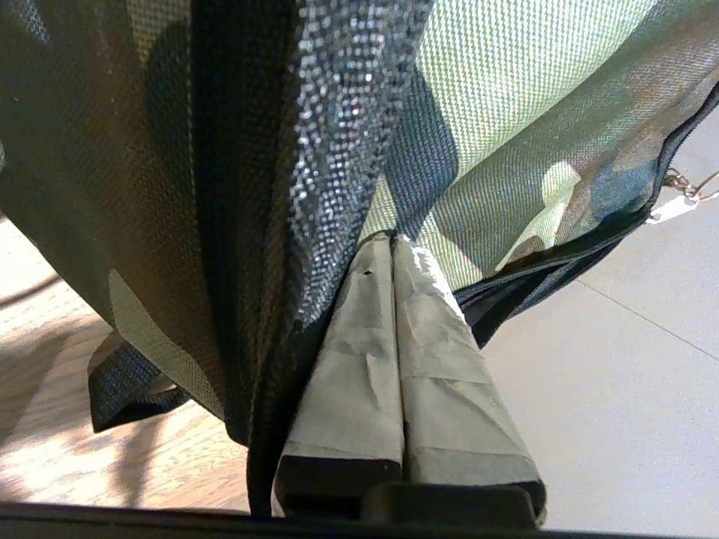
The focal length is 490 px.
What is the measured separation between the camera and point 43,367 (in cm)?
25.0

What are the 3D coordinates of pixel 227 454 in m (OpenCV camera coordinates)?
(-0.123, 0.172, 0.442)

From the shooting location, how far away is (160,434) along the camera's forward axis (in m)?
0.354

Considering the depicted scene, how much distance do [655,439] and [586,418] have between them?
0.086 metres

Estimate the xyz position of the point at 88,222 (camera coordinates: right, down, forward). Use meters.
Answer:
(-0.069, -0.012, 0.121)

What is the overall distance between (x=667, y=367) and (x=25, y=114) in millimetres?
751

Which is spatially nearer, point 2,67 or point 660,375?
point 2,67

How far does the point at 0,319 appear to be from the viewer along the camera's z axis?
221 mm

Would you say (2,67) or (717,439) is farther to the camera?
(717,439)

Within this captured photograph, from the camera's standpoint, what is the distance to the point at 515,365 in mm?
786

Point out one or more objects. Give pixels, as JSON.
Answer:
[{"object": "black strap", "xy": [281, 225]}]

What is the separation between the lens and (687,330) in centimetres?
64.7

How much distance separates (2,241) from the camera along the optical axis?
0.669 feet

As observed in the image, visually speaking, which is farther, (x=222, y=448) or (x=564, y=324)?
(x=564, y=324)

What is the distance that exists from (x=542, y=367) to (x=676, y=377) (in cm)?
17.3

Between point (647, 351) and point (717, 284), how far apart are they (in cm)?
12.0

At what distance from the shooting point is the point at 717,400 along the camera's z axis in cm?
61.5

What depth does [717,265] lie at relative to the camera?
2.063 feet
